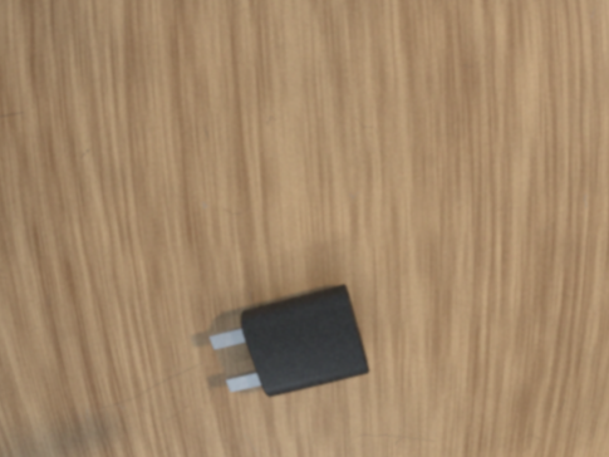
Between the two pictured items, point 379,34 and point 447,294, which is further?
point 447,294

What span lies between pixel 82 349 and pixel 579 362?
24.4 centimetres

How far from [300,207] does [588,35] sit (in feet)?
0.49

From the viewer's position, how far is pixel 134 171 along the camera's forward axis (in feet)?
0.75

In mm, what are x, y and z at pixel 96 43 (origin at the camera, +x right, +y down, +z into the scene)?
(-90, -81, 218)

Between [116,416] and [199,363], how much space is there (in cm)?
5.7

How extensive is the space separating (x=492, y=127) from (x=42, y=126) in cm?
19.7

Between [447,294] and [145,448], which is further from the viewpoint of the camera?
[145,448]

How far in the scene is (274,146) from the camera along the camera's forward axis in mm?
225

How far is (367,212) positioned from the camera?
0.754 feet

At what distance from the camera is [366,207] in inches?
9.03

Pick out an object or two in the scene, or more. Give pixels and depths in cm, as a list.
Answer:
- plug (298, 343): 22.4 cm

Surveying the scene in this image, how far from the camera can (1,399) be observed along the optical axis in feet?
0.85

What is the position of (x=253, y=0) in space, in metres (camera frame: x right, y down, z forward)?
(-0.021, -0.094, 0.212)

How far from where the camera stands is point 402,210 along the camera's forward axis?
0.751 ft

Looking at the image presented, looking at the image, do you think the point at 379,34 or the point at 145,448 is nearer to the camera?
the point at 379,34

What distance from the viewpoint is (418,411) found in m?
0.25

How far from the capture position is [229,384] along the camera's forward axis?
0.24 m
